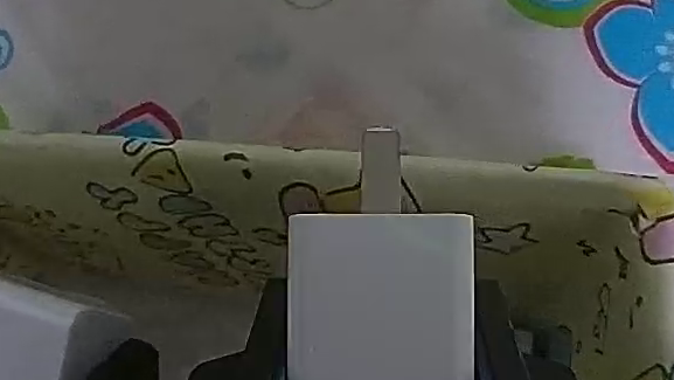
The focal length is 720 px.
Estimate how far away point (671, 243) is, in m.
0.130
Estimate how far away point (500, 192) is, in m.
0.140
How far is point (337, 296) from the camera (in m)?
0.097
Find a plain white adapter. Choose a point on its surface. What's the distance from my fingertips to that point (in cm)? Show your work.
Where the fingertips would meet: at (386, 318), depth ≈ 12.9 cm
Plain white adapter: at (382, 288), depth ≈ 9.7 cm
Ahead = object depth − fingertip depth = 9.7 − 12.9 = -3.2 cm
Right of the fingertips ≈ -0.1 cm
Down from the fingertips ≈ -1.4 cm
Distance = √(ahead² + right² + down²) = √((-3.2)² + (-0.1)² + (-1.4)²) = 3.5 cm
